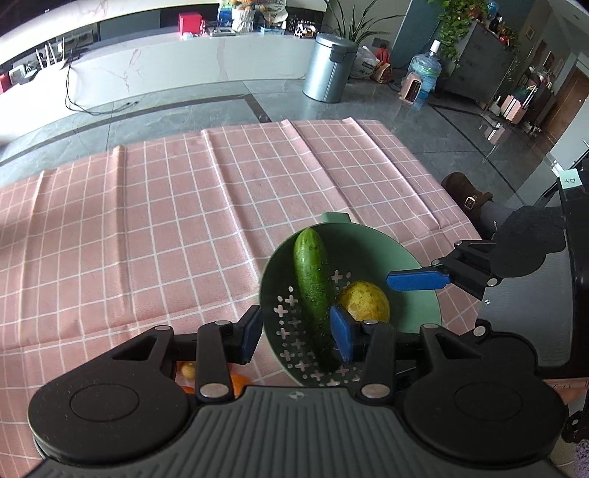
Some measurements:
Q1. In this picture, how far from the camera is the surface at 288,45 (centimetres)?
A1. About 137.1 centimetres.

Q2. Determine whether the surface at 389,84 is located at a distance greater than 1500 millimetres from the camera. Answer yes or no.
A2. yes

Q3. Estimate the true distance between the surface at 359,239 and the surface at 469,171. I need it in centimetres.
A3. It's about 166.7 centimetres.

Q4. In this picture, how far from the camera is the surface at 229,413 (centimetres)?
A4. It's roughly 5.0 centimetres from the lens.

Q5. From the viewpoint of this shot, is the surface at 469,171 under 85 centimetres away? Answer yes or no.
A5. no

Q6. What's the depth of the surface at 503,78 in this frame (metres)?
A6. 2.171 metres or so.

